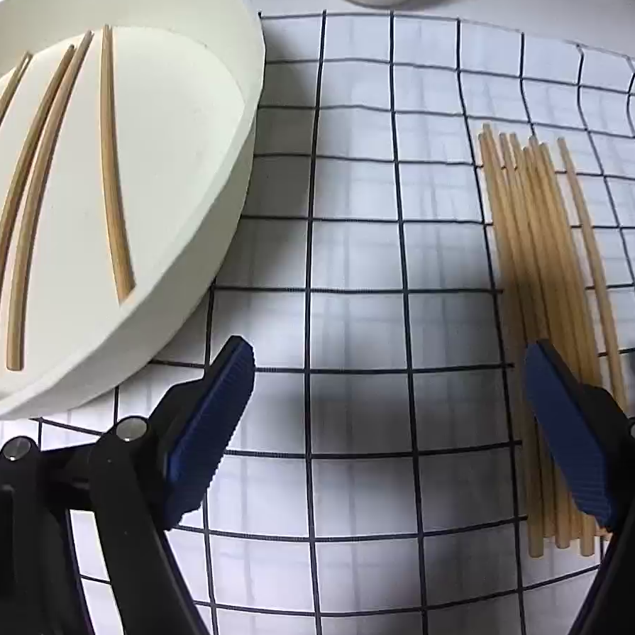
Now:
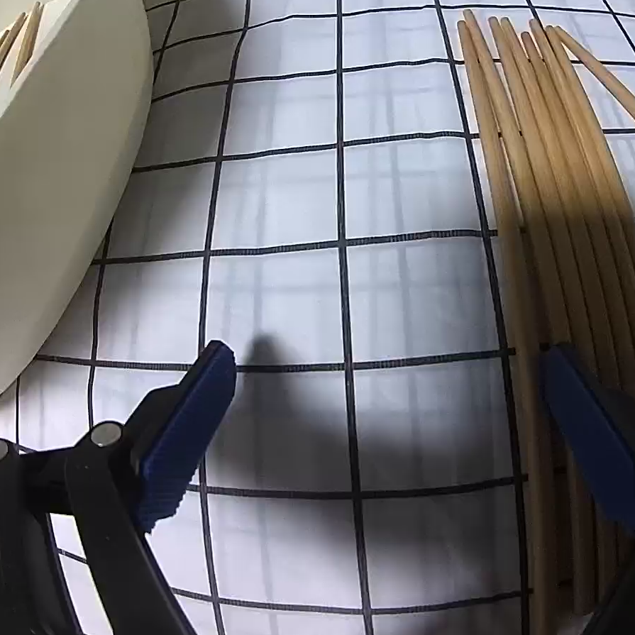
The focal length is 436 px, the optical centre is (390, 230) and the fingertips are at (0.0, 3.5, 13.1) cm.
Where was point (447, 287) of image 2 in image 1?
[471, 324]
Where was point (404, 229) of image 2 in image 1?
[445, 285]
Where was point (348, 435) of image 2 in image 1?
[409, 415]
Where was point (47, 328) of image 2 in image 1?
[164, 337]
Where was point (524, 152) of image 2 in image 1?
[518, 238]
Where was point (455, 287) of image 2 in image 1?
[476, 325]
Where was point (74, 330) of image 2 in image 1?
[188, 340]
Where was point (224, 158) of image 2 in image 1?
[314, 219]
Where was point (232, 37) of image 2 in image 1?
[307, 114]
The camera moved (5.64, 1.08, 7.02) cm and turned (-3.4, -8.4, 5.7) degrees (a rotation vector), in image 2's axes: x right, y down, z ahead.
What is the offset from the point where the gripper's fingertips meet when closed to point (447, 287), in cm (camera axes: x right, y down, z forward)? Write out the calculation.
In image 1: (471, 324)
Lens distortion: small
With the camera's turn undone = (471, 324) rotated by (3.4, 8.4, -5.7) degrees = (546, 289)
Shift in x = 546 - 447 = 99 px
Pixels from centre = 546 - 390 = 156 px
Depth = (focal length * move right - pixels from centre * move ahead) / shift = (436 * 5.64 - 156 * 7.02) / 99 = (2459.04 - 1095.12) / 99 = 1363.92 / 99 = 13.8 cm
Right of the camera = (x - centre x) * depth / focal length = (447 - 390) * 13.8 / 436 = 1.8 cm
Down from the camera = (y - centre y) * depth / focal length = (287 - 230) * 13.8 / 436 = 1.8 cm
Offset = (right, down, depth) - fingertips = (1.8, 1.8, 13.8) - (0.0, 3.5, 13.1) = (1.8, -1.7, 0.7) cm
Would the fingertips close on that exact spot? maybe
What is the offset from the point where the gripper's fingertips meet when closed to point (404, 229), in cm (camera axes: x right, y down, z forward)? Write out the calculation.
In image 1: (445, 285)
Lens distortion: small
With the camera's turn undone = (445, 285) rotated by (3.4, 8.4, -5.7) degrees = (515, 251)
Shift in x = 515 - 404 = 111 px
Pixels from centre = 515 - 390 = 125 px
Depth = (focal length * move right - pixels from centre * move ahead) / shift = (436 * 5.64 - 125 * 7.02) / 111 = (2459.04 - 877.5) / 111 = 1581.54 / 111 = 14.2 cm
Right of the camera = (x - centre x) * depth / focal length = (404 - 390) * 14.2 / 436 = 0.5 cm
Down from the camera = (y - centre y) * depth / focal length = (229 - 230) * 14.2 / 436 = 0.0 cm
Offset = (right, down, depth) - fingertips = (0.5, 0.0, 14.2) - (0.0, 3.5, 13.1) = (0.5, -3.5, 1.1) cm
Would the fingertips close on that exact spot? no
